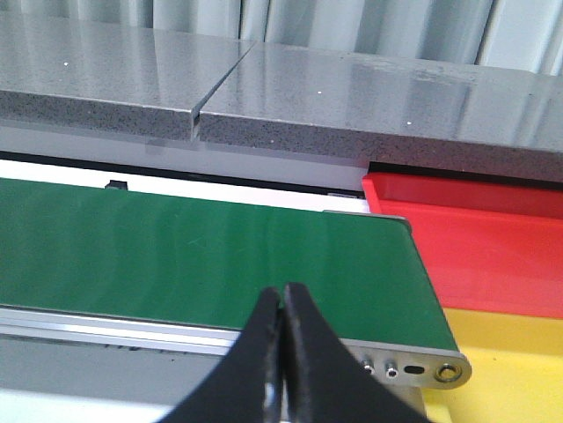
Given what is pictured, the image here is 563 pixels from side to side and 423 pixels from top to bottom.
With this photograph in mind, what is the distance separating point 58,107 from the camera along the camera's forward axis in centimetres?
51.4

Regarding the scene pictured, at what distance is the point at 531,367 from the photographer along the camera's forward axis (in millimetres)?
322

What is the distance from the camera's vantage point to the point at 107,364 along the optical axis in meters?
0.275

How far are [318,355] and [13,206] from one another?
332 mm

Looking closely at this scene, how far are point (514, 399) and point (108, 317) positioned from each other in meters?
0.271

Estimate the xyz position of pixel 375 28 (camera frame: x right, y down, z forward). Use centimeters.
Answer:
(20.3, -38.6, 96.6)

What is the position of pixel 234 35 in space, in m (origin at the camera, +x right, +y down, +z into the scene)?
(-0.111, -0.369, 0.961)

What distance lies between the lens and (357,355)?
0.786 ft

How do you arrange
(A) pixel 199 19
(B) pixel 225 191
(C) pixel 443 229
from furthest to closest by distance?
(A) pixel 199 19 → (B) pixel 225 191 → (C) pixel 443 229

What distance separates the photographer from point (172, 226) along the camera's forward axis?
1.078 ft

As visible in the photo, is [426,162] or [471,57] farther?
[471,57]

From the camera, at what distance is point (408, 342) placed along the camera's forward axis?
0.244 m

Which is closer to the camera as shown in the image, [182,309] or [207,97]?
[182,309]

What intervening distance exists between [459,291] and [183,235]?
26.0 centimetres

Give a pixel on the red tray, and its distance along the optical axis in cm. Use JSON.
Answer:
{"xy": [475, 239], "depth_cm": 48.6}

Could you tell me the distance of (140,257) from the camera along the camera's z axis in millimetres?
293

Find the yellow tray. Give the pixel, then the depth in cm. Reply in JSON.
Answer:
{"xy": [505, 371], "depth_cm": 31.6}

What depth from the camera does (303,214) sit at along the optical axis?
0.362 meters

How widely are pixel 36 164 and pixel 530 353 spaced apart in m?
0.578
